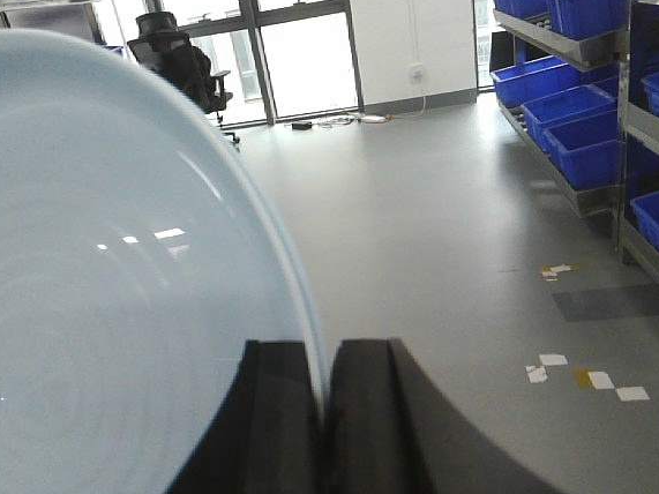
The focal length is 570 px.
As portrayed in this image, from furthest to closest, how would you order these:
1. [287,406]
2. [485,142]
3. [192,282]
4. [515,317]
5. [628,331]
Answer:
1. [485,142]
2. [515,317]
3. [628,331]
4. [192,282]
5. [287,406]

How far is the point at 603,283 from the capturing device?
6.405 ft

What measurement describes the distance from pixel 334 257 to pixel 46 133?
2.294 metres

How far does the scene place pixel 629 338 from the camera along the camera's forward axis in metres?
1.678

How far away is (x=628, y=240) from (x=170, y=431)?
2058 millimetres

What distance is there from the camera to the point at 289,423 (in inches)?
3.50

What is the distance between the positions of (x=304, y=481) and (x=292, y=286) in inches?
2.20

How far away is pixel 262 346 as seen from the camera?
0.365 feet

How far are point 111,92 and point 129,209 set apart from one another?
0.110 feet

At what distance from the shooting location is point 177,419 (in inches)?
6.26

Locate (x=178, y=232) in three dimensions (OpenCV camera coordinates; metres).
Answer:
(-0.042, -0.004, 0.160)

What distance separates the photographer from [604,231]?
2.270 m

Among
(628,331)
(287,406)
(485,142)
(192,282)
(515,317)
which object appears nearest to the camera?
(287,406)

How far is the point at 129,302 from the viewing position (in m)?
0.161

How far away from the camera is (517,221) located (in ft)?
8.163

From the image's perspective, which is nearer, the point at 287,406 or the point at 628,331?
the point at 287,406

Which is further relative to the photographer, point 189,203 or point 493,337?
point 493,337

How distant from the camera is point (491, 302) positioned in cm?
195.2

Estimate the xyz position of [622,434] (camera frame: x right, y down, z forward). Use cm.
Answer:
(68.0, 43.5, 138.0)

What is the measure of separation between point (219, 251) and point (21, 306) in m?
0.064

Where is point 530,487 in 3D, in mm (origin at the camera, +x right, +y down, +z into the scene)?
(24, 29, 71)

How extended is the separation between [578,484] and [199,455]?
1403mm

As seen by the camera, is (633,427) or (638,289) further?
(638,289)
